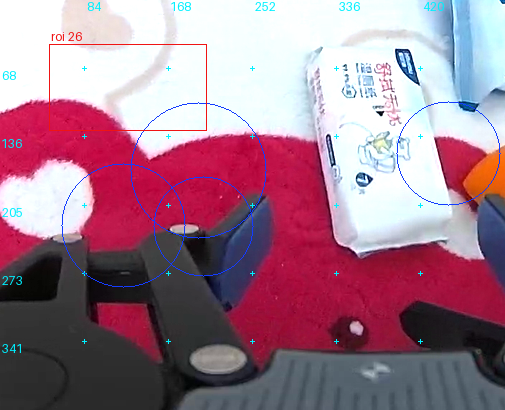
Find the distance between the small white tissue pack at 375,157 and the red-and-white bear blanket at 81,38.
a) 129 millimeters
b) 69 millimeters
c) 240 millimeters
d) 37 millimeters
a
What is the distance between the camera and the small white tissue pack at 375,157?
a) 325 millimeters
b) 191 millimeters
b
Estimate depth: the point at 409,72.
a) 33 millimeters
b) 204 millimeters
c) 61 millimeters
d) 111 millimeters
b
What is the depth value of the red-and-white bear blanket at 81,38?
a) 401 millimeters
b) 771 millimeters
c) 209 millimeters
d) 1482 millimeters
c
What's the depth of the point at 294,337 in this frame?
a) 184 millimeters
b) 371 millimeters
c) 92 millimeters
a
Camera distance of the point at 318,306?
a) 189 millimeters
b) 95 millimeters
a
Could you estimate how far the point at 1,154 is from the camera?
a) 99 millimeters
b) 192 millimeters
b
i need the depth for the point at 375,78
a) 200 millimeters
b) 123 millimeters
a
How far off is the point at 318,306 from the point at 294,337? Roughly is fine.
15 millimeters
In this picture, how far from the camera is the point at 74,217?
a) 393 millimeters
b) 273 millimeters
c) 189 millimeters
c
